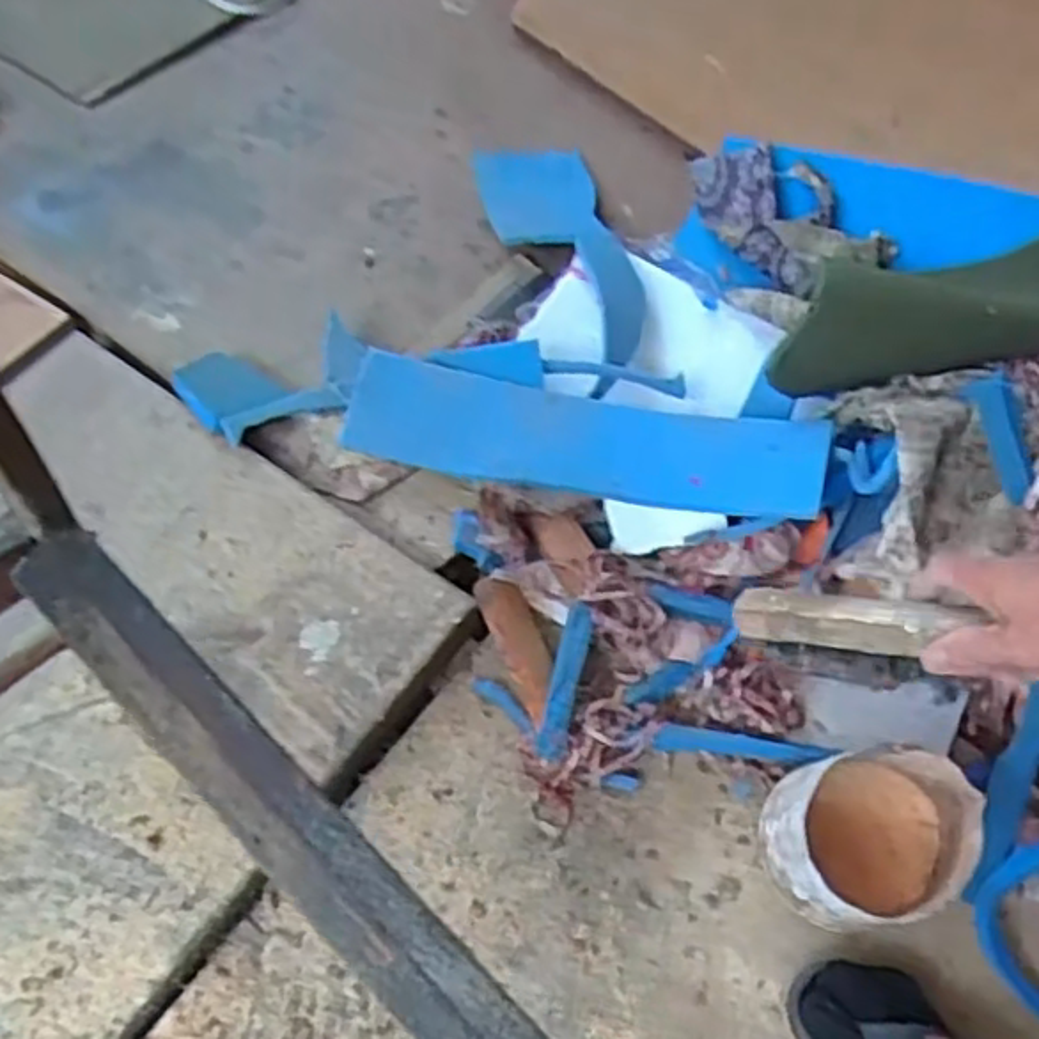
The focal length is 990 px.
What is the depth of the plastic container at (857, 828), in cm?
92.6
